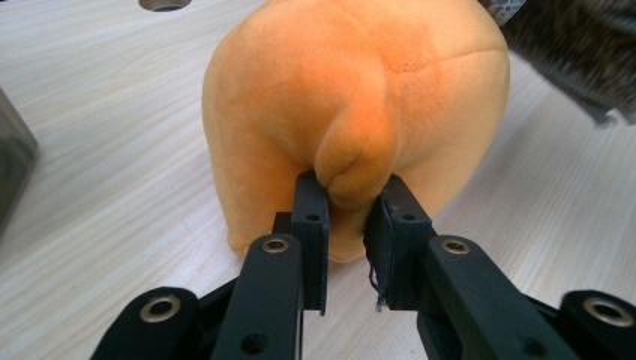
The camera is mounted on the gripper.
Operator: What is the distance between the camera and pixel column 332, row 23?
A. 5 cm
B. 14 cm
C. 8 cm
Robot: C
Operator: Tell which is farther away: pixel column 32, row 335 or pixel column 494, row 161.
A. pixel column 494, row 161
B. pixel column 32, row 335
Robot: A
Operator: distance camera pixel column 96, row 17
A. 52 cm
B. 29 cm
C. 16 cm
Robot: B
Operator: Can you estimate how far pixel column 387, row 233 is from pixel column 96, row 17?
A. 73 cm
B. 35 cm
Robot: B
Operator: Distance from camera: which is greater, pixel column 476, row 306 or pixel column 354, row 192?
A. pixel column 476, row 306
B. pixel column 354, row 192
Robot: B
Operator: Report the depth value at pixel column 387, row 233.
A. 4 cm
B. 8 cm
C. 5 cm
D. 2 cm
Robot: B
